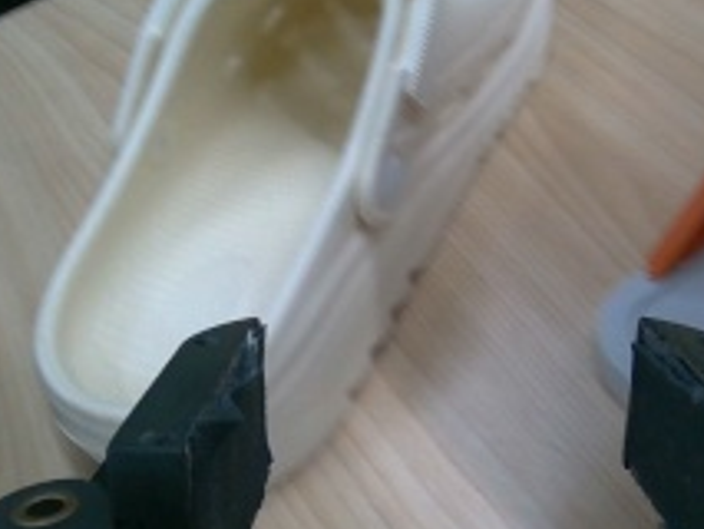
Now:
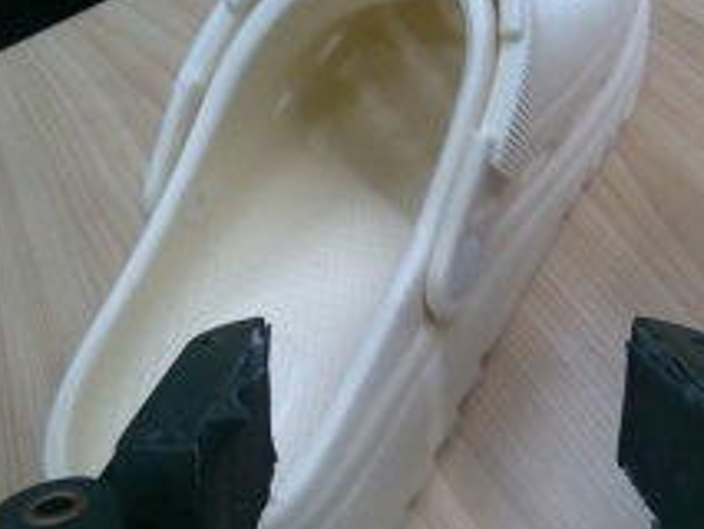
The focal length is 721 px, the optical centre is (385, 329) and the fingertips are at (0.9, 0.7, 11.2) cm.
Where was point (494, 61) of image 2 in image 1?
[405, 8]
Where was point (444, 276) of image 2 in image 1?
[371, 186]
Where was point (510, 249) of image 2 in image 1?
[432, 179]
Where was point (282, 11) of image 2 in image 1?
out of view
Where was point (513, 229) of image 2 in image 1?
[435, 162]
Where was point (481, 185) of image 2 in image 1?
[399, 110]
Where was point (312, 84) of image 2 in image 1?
[258, 51]
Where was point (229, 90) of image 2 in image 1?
[187, 44]
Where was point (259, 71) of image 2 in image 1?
[211, 29]
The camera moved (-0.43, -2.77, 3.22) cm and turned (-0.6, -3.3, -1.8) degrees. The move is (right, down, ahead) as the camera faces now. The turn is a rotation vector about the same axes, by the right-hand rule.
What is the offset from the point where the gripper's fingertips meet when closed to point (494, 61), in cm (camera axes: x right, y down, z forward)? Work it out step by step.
Same point in image 1: (405, 8)
Lens distortion: small
Without the rotation = (405, 8) rotated by (0.6, 3.3, 1.8) degrees = (457, -1)
Parallax in y = -1 − 61 = -62 px
Pixels from centre = -1 − 329 = -330 px
Depth = (focal length × move down − pixels from centre × move ahead) / parallax = (721 × (-2.77) − (-330) × 3.22) / (-62) = (-1997.17 − (-1062.6)) / (-62) = -934.57 / (-62) = 15.1 cm
Right of the camera = (x − centre x) × depth / focal length = (494 − 385) × 15.1 / 721 = 2.3 cm
Down from the camera = (y − centre y) × depth / focal length = (61 − 329) × 15.1 / 721 = -5.6 cm
From the fingertips = (right, down, depth) − fingertips = (2.3, -5.6, 15.1) − (0.9, 0.7, 11.2) = (1.4, -6.3, 3.9) cm
If I closed now, would that point be between the fingertips? no
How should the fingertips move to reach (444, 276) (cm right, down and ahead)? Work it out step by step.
Same point in image 1: (371, 186)
Lens distortion: small
Without the rotation = (371, 186) rotated by (0.6, 3.3, 1.8) degrees = (417, 178)
Parallax in y = 178 − 276 = -98 px
Pixels from centre = 178 − 329 = -151 px
Depth = (focal length × move down − pixels from centre × move ahead) / parallax = (721 × (-2.77) − (-151) × 3.22) / (-98) = (-1997.17 − (-486.22)) / (-98) = -1510.95 / (-98) = 15.4 cm
Right of the camera = (x − centre x) × depth / focal length = (444 − 385) × 15.4 / 721 = 1.3 cm
Down from the camera = (y − centre y) × depth / focal length = (276 − 329) × 15.4 / 721 = -1.1 cm
From the fingertips = (right, down, depth) − fingertips = (1.3, -1.1, 15.4) − (0.9, 0.7, 11.2) = (0.4, -1.8, 4.2) cm
If I closed now, would that point be between the fingertips? no
